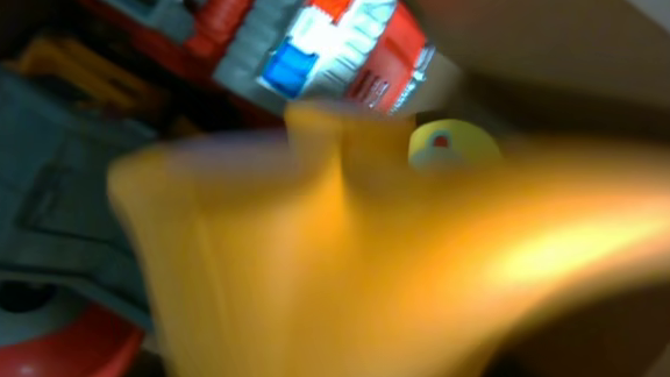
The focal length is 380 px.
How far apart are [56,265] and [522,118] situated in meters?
0.16

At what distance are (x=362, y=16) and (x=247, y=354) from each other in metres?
0.08

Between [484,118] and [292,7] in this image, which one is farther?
[484,118]

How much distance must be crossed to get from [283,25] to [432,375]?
0.08 m

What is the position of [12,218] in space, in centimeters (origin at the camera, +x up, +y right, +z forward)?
(-0.7, -7.1, 8.2)

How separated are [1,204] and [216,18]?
0.06 m

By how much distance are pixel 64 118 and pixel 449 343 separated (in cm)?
9.2

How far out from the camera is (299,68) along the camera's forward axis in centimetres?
9.6

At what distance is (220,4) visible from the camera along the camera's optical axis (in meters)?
0.09

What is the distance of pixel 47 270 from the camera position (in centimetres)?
8.9

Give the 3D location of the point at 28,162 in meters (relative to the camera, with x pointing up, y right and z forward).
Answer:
(0.006, -0.068, 0.082)

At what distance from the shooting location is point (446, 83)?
154 millimetres

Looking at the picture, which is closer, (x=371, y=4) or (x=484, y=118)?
(x=371, y=4)

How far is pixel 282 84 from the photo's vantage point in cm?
9.7

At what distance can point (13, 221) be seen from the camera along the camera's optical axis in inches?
3.23

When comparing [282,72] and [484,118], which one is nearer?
[282,72]

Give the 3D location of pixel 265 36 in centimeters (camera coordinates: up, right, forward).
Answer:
(3.8, -1.7, 9.4)

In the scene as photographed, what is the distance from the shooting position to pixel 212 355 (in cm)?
6.3

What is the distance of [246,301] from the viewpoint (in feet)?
0.21

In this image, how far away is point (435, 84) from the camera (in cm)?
15.4

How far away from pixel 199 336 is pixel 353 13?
0.265 ft
